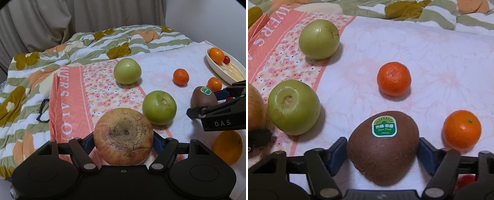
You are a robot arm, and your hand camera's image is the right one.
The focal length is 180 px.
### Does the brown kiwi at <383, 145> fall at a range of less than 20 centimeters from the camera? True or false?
true

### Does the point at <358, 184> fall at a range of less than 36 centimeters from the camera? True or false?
true

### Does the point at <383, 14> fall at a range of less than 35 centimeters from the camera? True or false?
false

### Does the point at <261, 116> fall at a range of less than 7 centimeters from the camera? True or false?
false

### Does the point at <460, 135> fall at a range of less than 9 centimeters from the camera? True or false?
false

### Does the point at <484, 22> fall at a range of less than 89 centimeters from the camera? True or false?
true

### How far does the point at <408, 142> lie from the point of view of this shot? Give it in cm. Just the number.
12.0

